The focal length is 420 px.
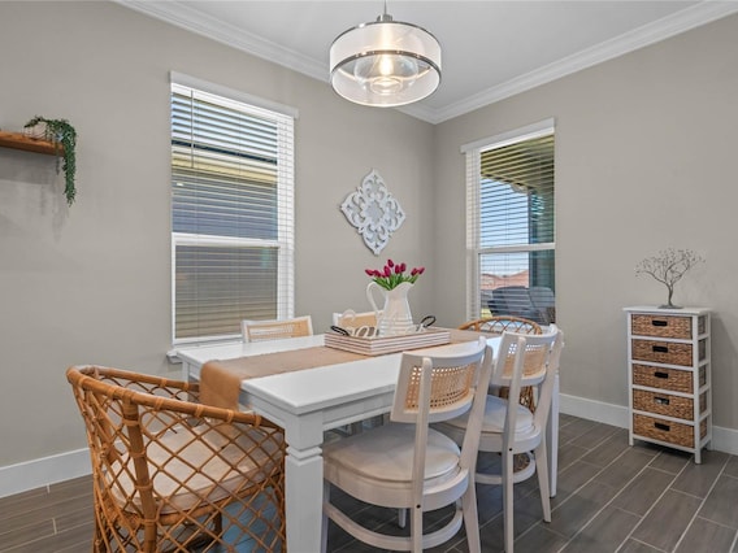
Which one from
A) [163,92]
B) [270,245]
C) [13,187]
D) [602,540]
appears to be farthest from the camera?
[270,245]

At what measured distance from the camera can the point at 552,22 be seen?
2.91m

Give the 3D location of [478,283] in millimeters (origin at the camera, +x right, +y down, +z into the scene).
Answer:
(1103, 71, 4197)

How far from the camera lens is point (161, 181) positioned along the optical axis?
2754 millimetres

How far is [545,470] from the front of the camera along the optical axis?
1881 mm

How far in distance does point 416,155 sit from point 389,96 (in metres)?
2.15

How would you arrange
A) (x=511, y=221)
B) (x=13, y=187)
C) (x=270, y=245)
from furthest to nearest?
(x=511, y=221) → (x=270, y=245) → (x=13, y=187)

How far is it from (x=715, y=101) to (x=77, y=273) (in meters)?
4.10

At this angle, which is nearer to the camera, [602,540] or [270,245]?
[602,540]

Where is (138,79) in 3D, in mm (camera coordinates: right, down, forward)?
(-1444, -1234, 2649)

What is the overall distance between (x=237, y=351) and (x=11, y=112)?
179 cm

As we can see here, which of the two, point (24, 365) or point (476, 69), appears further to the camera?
point (476, 69)

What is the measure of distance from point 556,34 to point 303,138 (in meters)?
2.05

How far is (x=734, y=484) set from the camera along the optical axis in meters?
2.23

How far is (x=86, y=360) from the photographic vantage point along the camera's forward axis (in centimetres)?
247

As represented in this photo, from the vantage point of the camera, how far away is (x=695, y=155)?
2.78m

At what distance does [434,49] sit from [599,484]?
2.38m

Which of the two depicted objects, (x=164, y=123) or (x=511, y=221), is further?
(x=511, y=221)

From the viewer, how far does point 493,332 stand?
2617 millimetres

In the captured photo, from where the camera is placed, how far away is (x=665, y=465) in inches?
97.6

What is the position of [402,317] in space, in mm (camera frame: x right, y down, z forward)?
(167, 204, 2098)

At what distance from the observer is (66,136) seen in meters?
2.29

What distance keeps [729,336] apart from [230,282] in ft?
11.0
